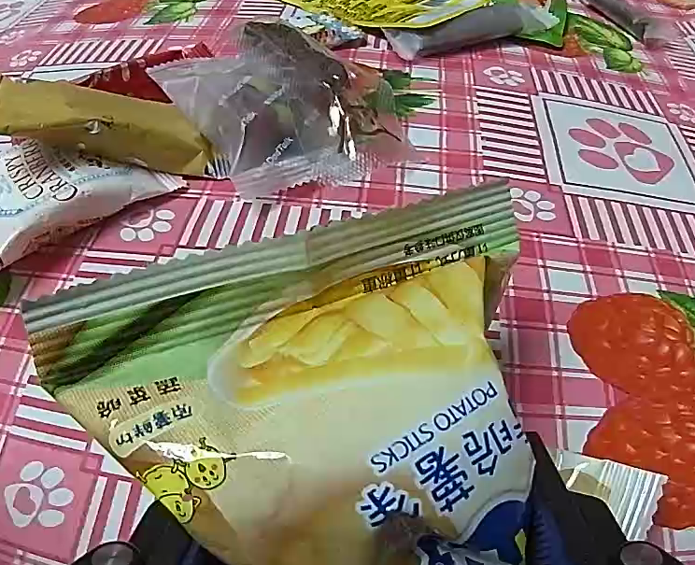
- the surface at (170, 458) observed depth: 80 mm
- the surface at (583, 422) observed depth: 136 mm
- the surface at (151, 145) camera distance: 182 mm
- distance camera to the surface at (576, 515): 83 mm
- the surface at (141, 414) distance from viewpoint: 85 mm
